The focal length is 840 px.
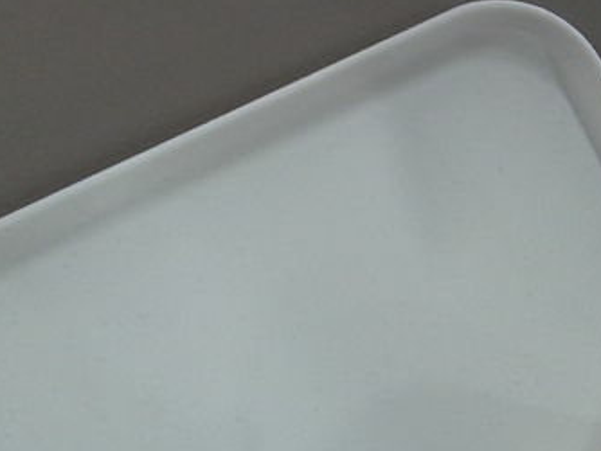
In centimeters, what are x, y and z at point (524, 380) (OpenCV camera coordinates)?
(6.7, 4.6, 24.9)

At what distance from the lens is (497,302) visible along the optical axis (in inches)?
9.85

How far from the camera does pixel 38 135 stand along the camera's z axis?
0.840 ft

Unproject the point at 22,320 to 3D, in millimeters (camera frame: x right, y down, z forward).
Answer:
(-79, 27, 252)

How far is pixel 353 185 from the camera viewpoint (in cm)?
25.2

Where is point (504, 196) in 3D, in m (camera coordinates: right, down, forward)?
(0.062, -0.009, 0.251)

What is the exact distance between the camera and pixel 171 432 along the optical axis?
0.821 feet

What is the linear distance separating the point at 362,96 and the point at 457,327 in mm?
76

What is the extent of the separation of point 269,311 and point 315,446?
41mm

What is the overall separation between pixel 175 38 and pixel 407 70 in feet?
0.234

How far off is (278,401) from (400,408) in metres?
0.036

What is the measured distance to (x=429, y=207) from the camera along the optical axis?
0.825ft

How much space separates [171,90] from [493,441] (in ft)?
0.466

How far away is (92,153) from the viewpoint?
256mm

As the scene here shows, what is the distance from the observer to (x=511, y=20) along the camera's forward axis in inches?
9.72

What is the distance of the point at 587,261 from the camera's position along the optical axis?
0.250m

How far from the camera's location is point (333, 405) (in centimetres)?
25.0

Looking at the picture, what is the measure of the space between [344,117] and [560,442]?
4.60 inches
